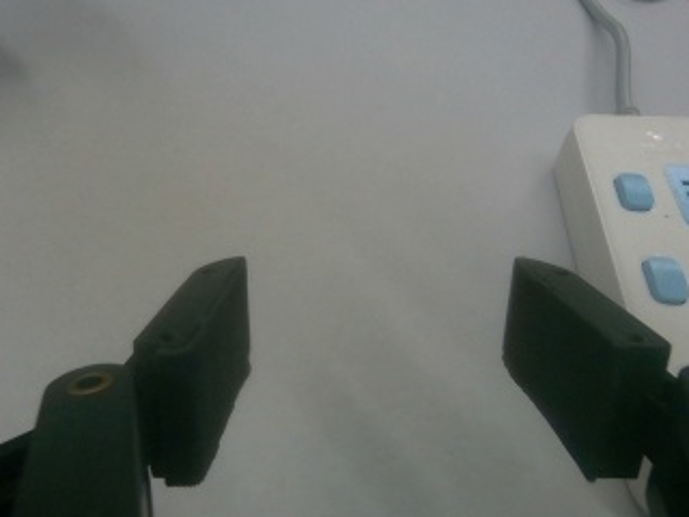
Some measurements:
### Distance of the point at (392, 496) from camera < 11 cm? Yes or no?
no

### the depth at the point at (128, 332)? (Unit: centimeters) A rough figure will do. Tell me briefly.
19 cm from the camera.

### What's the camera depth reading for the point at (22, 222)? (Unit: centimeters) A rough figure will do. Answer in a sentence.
It's about 22 cm away.

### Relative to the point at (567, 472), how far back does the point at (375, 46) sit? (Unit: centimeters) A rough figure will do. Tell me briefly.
13 cm farther.

